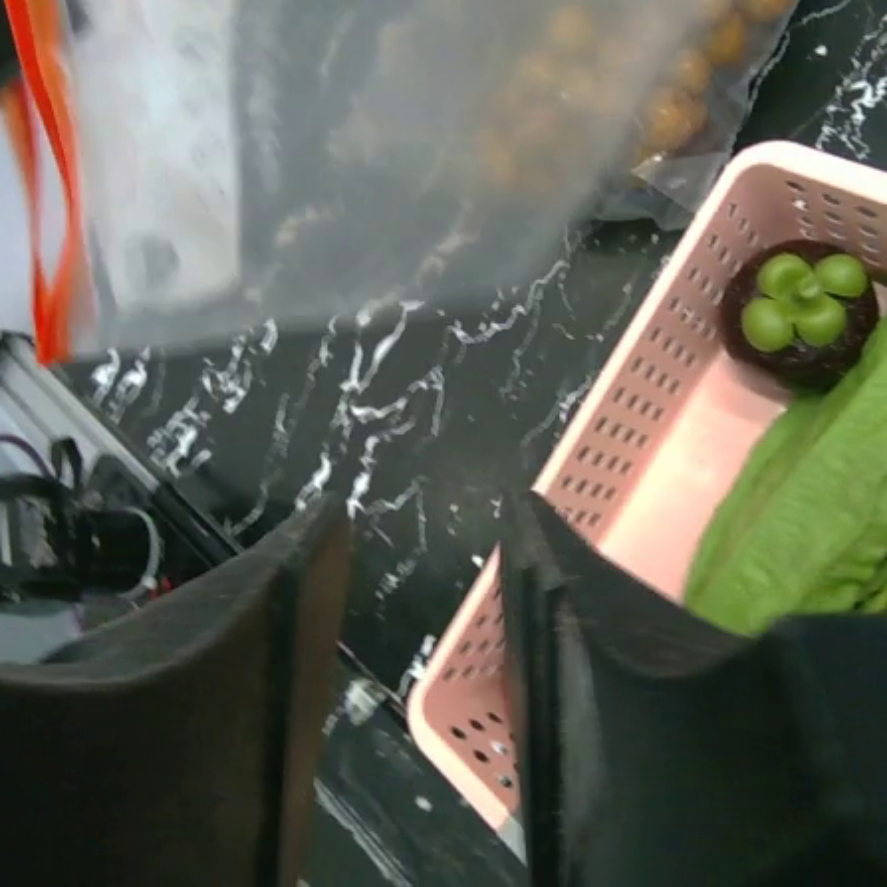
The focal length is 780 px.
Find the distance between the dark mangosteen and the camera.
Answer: 0.304 m.
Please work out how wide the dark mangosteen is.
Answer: 0.057 m.
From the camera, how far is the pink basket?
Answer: 0.380 m.
